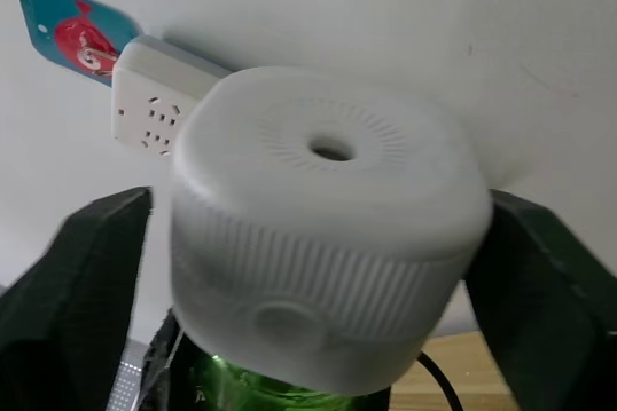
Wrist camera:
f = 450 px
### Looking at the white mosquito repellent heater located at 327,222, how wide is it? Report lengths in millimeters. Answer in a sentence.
The white mosquito repellent heater located at 327,222 measures 51 mm across.

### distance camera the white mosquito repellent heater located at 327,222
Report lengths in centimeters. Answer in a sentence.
Seen from the camera, the white mosquito repellent heater located at 327,222 lies at a depth of 6.8 cm.

